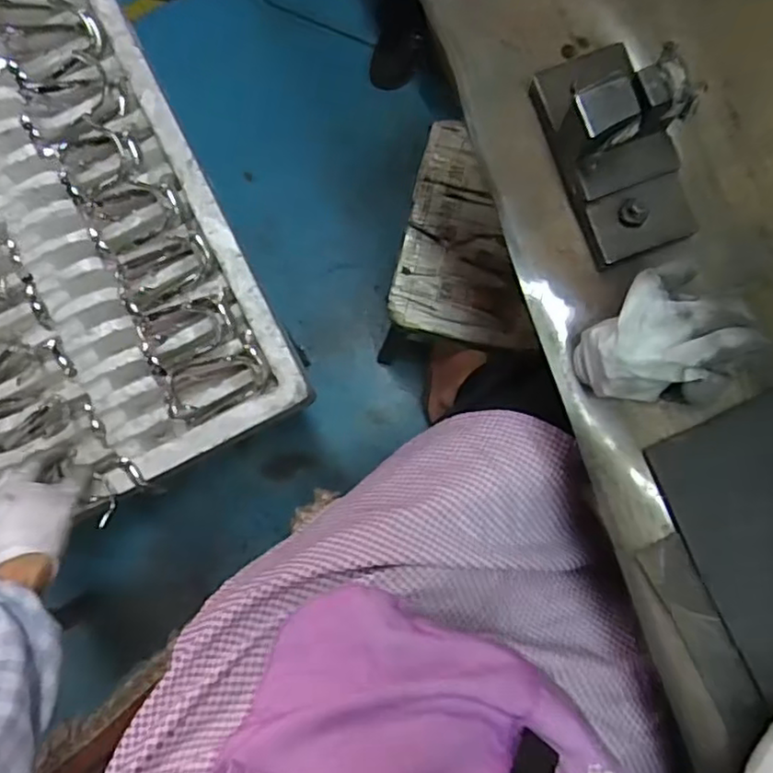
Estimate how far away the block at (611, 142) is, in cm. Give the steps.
Edges: (594, 50), (667, 245)
Actual span ~ 12.3 cm
Span in the image = sqrt((667 - 594)**2 + (245 - 50)**2) = 208 px
Focal length ~ 660 px
Distance from the camera = focal length * actual span / span in the image = 660 * 12.3 / 208 = 39.0 cm
